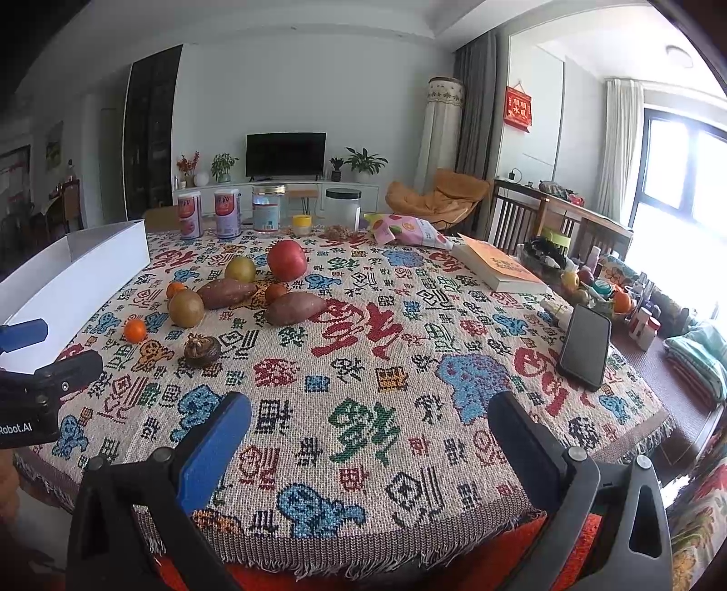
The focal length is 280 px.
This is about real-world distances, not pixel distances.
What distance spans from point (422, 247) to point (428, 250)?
2.2 cm

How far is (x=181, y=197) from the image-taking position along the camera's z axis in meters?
0.542

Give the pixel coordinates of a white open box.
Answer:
(77,267)

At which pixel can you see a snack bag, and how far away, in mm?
[405, 230], 628 mm

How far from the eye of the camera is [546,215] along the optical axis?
211.7 centimetres

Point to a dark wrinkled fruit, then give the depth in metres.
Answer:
(202,351), 0.249 metres

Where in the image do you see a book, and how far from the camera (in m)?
(500, 267), 0.508 m

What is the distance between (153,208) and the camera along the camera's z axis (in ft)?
8.057

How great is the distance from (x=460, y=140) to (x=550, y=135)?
974 millimetres

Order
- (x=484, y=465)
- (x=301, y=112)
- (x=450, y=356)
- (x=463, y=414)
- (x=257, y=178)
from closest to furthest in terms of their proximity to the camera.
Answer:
(x=484, y=465)
(x=463, y=414)
(x=450, y=356)
(x=301, y=112)
(x=257, y=178)

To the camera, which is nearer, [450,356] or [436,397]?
[436,397]

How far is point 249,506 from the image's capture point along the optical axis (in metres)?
0.149

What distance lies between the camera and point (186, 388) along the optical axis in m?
0.228

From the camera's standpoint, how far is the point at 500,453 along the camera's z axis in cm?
20.5

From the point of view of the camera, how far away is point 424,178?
2.637m

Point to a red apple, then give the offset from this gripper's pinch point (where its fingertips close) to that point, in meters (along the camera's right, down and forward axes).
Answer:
[286,259], offset (-0.124, -0.117, 0.279)

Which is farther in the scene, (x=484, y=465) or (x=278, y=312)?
(x=278, y=312)

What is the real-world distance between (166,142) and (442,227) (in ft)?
10.115

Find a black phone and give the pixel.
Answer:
[585, 346]

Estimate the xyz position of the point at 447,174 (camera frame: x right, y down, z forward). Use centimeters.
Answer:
(75.0, -130.7, 233.5)

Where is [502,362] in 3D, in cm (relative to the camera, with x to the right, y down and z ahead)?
(16.5, 6.0, 31.1)

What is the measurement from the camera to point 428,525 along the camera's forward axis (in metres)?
0.151

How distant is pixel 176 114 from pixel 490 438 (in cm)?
363.2
